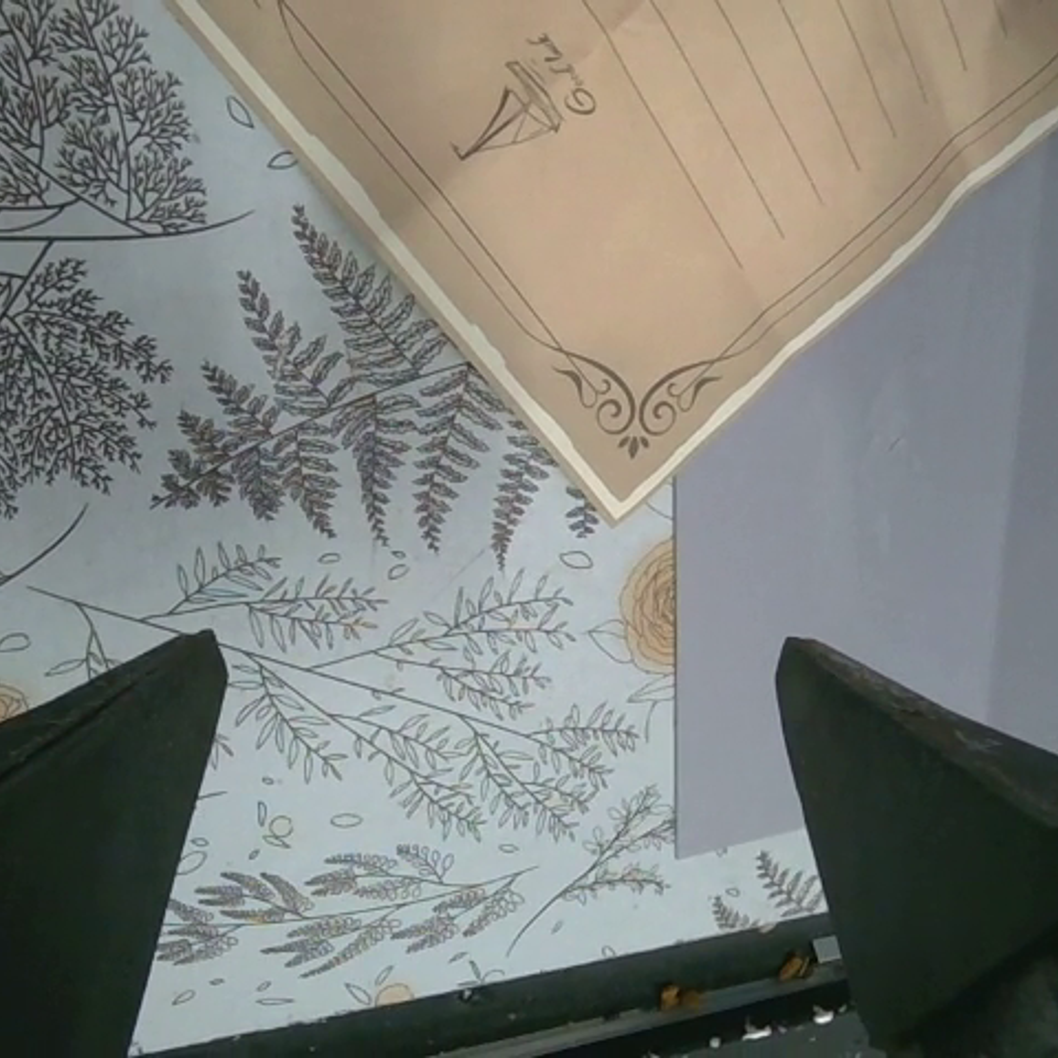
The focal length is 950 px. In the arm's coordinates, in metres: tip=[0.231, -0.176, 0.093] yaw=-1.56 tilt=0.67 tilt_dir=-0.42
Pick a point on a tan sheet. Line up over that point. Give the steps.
Tan sheet: pixel (638, 175)
Where the gripper would land: (387, 526)
Offset right in the picture ≈ 0.061 m
Offset up in the picture ≈ 0.081 m
Picture right, in the arm's axes = (cos(yaw), sin(yaw)) = (cos(-1.56), sin(-1.56)) = (0.011, -1.000)
Picture up, in the arm's axes = (-sin(yaw), cos(yaw)) = (1.000, 0.011)
Move = offset right × picture right + offset up × picture up = 0.061 × (0.011, -1.000) + 0.081 × (1.000, 0.011) = (0.082, -0.060) m
New position = tip + move = (0.231, -0.176) + (0.082, -0.060) = (0.313, -0.236) m
Length of the move = √(0.082² + (-0.060)²) = 0.102 m
Lined up before moving (within 0.02 m)? 0.102 ≥ 0.02, so no
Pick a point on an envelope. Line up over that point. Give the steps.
Envelope: pixel (948, 508)
Where the gripper would land: (387, 526)
Offset right in the picture ≈ 0.165 m
Offset up in the picture ≈ -0.007 m
Picture right, in the arm's axes = (cos(yaw), sin(yaw)) = (cos(-1.56), sin(-1.56)) = (0.011, -1.000)
Picture up, in the arm's axes = (-sin(yaw), cos(yaw)) = (1.000, 0.011)
Move = offset right × picture right + offset up × picture up = 0.165 × (0.011, -1.000) + (-0.007) × (1.000, 0.011) = (-0.005, -0.165) m
New position = tip + move = (0.231, -0.176) + (-0.005, -0.165) = (0.226, -0.341) m
Length of the move = √((-0.005)² + (-0.165)²) = 0.165 m
Lined up before moving (within 0.02 m)? 0.165 ≥ 0.02, so no
